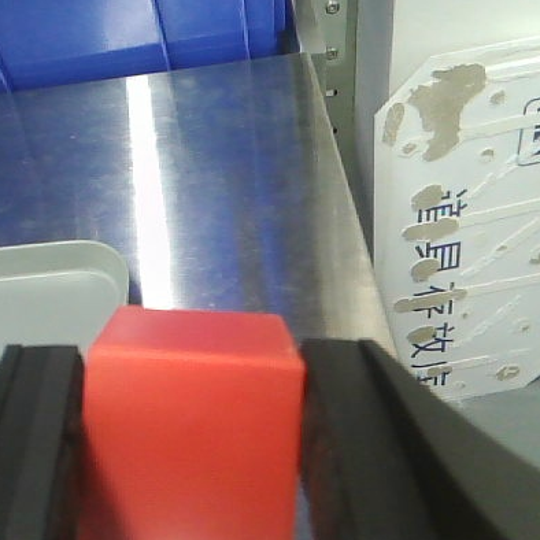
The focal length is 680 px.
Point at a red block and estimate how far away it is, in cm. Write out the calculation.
Position in the image: (192, 372)
Edge pixels: (84, 430), (300, 436)
Apparent size = √((300 - 84)² + (436 - 430)²) = 216 px
Actual size ≈ 3.2 cm
Distance from the camera = focal length × actual size / apparent size = 680 × 3.2 / 216 = 10.1 cm
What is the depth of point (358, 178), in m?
0.915
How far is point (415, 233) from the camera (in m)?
0.935
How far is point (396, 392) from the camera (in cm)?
9.2
